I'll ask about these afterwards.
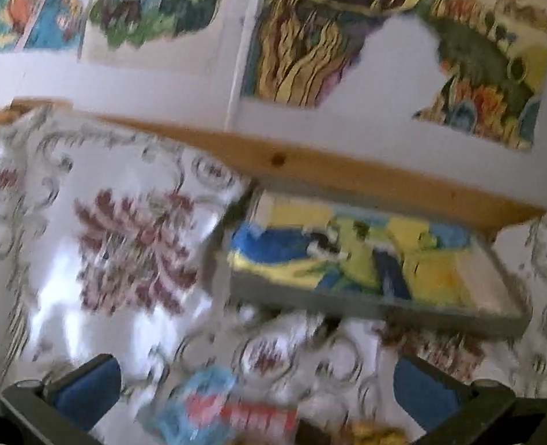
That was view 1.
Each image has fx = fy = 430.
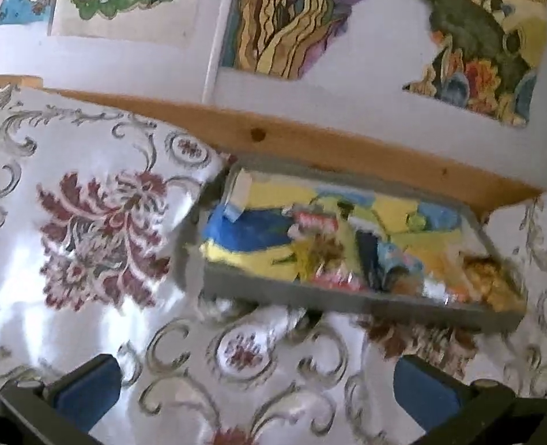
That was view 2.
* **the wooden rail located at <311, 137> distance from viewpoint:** 0.61 metres.
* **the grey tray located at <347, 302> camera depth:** 0.40 metres.
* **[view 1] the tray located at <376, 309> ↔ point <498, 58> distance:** 0.53 metres.
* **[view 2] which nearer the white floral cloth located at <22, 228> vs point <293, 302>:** The white floral cloth located at <22, 228>.
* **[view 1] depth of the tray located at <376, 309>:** 0.43 metres.
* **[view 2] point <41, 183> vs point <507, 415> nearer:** Point <507, 415>.
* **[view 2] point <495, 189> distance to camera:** 0.61 metres.
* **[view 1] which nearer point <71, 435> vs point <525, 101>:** Point <71, 435>.
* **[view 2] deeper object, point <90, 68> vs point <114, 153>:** Point <90, 68>.
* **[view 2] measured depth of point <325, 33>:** 0.62 metres.
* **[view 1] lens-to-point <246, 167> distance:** 0.66 metres.
